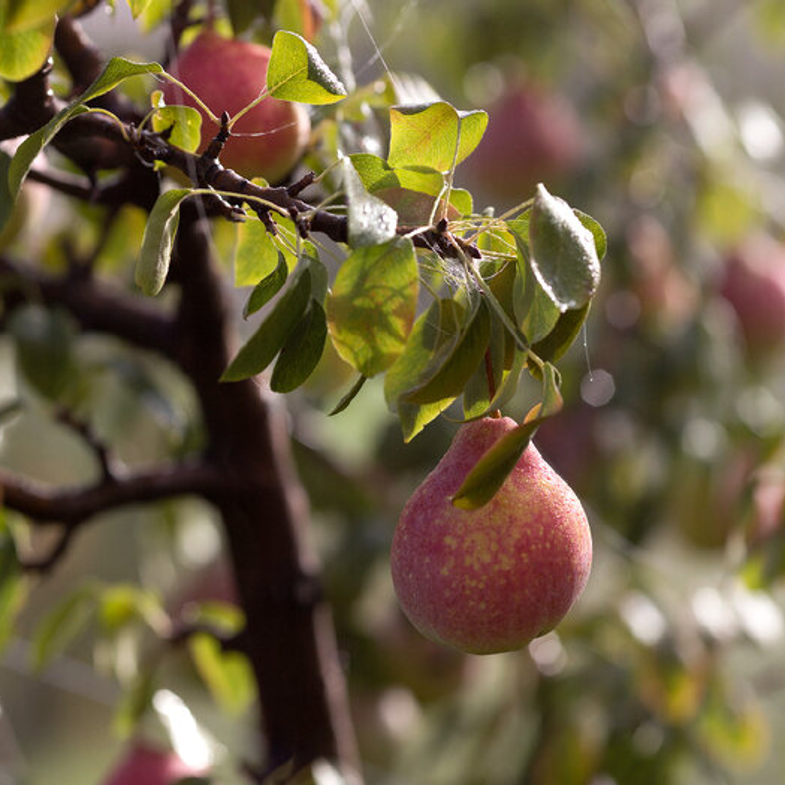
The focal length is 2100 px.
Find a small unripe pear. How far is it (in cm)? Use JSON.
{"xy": [491, 550], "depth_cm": 61.2}
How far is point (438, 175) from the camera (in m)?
0.598
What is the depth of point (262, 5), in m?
0.741
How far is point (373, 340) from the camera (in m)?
0.580
